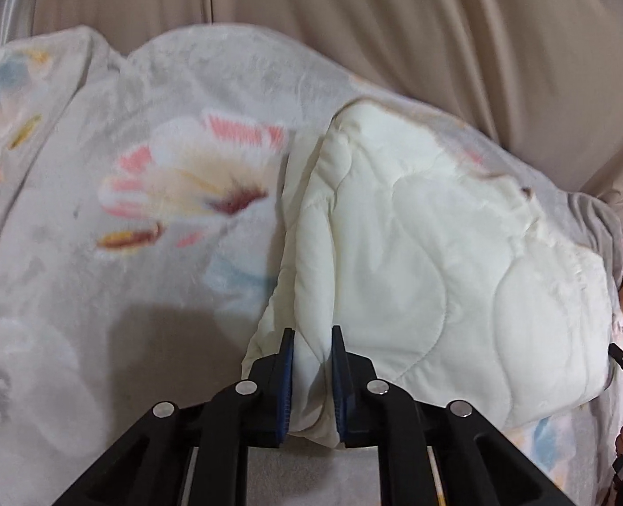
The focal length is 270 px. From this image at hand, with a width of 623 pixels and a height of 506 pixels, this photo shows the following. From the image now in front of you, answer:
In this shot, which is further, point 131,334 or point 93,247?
point 93,247

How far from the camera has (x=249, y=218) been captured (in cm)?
21.8

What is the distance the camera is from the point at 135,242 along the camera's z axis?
0.174 metres

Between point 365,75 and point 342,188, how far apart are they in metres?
0.364

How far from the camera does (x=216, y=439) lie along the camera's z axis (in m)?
0.053

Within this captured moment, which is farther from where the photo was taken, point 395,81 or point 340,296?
point 395,81

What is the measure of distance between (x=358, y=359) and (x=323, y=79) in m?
0.414

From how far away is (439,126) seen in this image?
0.399 meters

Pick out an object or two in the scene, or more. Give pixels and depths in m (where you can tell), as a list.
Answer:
- white quilt (424,260)
- flowered blanket (133,197): 0.197 m

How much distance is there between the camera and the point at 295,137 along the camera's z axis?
28.1 centimetres

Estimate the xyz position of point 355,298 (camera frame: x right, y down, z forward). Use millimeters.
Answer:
(27, 27, 162)

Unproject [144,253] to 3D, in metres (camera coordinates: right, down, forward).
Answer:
(-0.119, 0.000, 0.171)

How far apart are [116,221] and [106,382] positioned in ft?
0.413

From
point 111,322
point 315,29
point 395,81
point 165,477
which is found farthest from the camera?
point 395,81

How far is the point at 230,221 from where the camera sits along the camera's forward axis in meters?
0.212

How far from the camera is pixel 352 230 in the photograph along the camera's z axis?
16.9cm

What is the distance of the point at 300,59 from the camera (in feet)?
1.144

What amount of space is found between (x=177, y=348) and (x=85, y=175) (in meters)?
0.202
